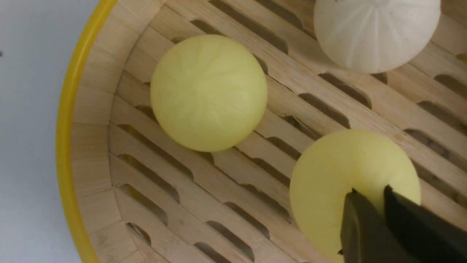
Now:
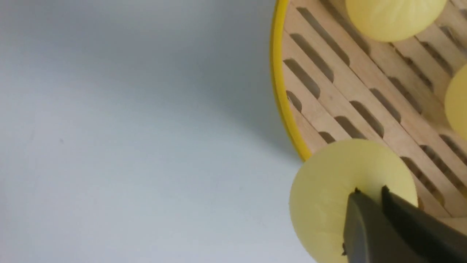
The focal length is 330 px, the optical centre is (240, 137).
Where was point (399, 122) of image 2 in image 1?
[268, 238]
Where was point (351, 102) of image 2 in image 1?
[207, 223]
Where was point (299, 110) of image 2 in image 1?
[149, 244]
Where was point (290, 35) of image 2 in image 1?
[118, 156]
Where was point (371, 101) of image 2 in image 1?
[228, 218]
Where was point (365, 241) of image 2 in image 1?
on the gripper
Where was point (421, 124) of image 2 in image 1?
[292, 236]
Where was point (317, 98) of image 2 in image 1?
[166, 225]
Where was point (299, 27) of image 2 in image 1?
[126, 147]
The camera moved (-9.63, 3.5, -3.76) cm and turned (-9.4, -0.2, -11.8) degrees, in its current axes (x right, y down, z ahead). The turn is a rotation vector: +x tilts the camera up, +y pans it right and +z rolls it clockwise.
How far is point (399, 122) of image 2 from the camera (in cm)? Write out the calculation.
Match in image 1: (268, 238)
Lens distortion: small
Corrected for the turn = (268, 238) rotated by (9.4, 0.2, 11.8) degrees = (253, 185)
Shift in x = 253 - 399 = -146 px
Pixels from centre = 253 - 240 = 13 px
Depth = (focal length × move right - pixels from centre × move ahead) / shift = (330 × (-9.63) - 13 × (-3.76)) / (-146) = (-3177.9 - (-48.88)) / (-146) = -3129.02 / (-146) = 21.4 cm
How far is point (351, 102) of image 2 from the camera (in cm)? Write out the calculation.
Match in image 1: (207, 223)
Lens distortion: small
Corrected for the turn = (207, 223) rotated by (9.4, 0.2, 11.8) degrees = (198, 159)
Shift in x = 198 - 351 = -153 px
Pixels from centre = 198 - 240 = -42 px
Depth = (focal length × move right - pixels from centre × move ahead) / shift = (330 × (-9.63) - (-42) × (-3.76)) / (-153) = (-3177.9 - 157.92) / (-153) = -3335.82 / (-153) = 21.8 cm
